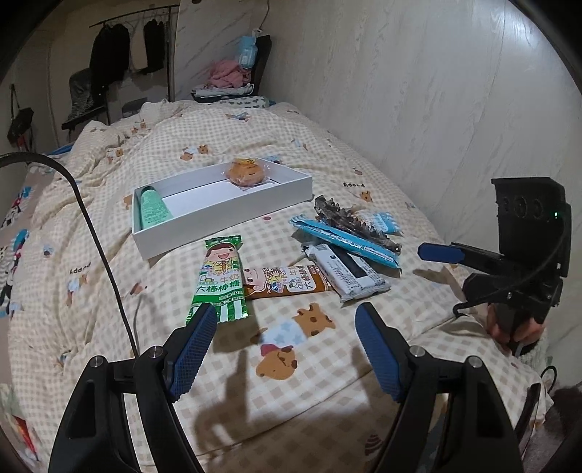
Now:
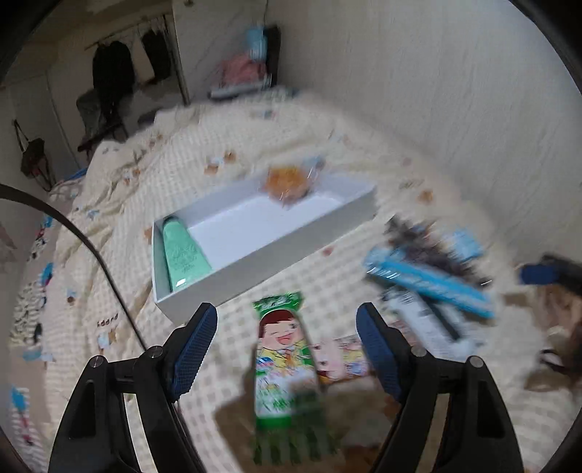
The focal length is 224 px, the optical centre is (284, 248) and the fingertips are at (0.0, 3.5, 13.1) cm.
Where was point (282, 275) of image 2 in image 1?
[230, 230]
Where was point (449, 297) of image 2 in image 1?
[357, 249]
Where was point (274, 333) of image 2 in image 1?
[217, 253]
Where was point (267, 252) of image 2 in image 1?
[221, 209]
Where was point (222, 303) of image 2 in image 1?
[182, 245]
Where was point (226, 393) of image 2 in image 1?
[174, 300]
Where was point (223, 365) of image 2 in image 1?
[176, 282]
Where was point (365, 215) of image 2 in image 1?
[304, 197]
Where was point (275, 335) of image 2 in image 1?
[217, 254]
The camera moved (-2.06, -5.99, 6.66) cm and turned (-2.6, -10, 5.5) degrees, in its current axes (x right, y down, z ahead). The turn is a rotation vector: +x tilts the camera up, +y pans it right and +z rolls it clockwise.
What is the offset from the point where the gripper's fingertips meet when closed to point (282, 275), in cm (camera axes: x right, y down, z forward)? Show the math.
Same point in image 1: (230, 230)
Lens distortion: small
Without the rotation = (230, 230) rotated by (2.6, 10, -5.5) degrees = (268, 224)
Disparity in y = 224 - 275 = -51 px
Pixels from centre = 224 - 248 = -24 px
Depth = (focal length · move down - pixels from centre · move ahead) / disparity = (224 · (-5.99) - (-24) · 6.66) / (-51) = (-1341.76 - (-159.84)) / (-51) = -1181.92 / (-51) = 23.2 cm
Right of the camera = (x - centre x) · depth / focal length = (282 - 284) · 23.2 / 224 = -0.2 cm
Down from the camera = (y - centre y) · depth / focal length = (275 - 248) · 23.2 / 224 = 2.8 cm
From the fingertips = (right, down, depth) - fingertips = (-0.2, 2.8, 23.2) - (0.0, 3.5, 13.1) = (-0.2, -0.7, 10.1) cm
Between the fingers? no
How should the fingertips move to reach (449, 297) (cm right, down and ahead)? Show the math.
Same point in image 1: (357, 249)
Lens distortion: too large to triangulate
Estimated depth ≈ 14.2 cm
Right of the camera ≈ 13.3 cm
Down from the camera ≈ 4.0 cm
From the fingertips = (right, down, depth) - fingertips = (13.3, 4.0, 14.2) - (0.0, 3.5, 13.1) = (13.3, 0.5, 1.1) cm
Between the fingers? no
